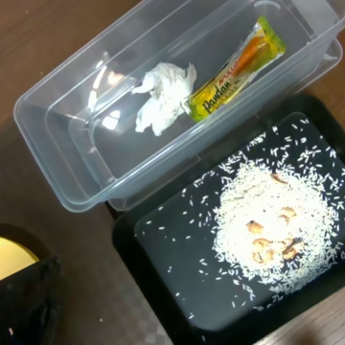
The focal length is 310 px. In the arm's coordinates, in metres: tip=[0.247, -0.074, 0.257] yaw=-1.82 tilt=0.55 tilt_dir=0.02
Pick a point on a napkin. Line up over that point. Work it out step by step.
Napkin: pixel (162, 91)
Spot straight below the gripper: (253, 224)
Gap right in the image ≈ -0.100 m
Gap up in the image ≈ 0.151 m
Image right, in the arm's axes = (cos(yaw), sin(yaw)) = (cos(-1.82), sin(-1.82)) = (-0.247, -0.969)
Image up, in the arm's axes = (-sin(yaw), cos(yaw)) = (0.969, -0.247)
Move = gap right × image right + gap up × image up = -0.100 × (-0.247, -0.969) + 0.151 × (0.969, -0.247) = (0.171, 0.060) m
Goal = tip + move = (0.247, -0.074) + (0.171, 0.060) = (0.418, -0.014) m
Length of the move = √(0.171² + 0.060²) = 0.181 m
Lined up to begin with (within 0.02 m)? 0.181 ≥ 0.02, so no
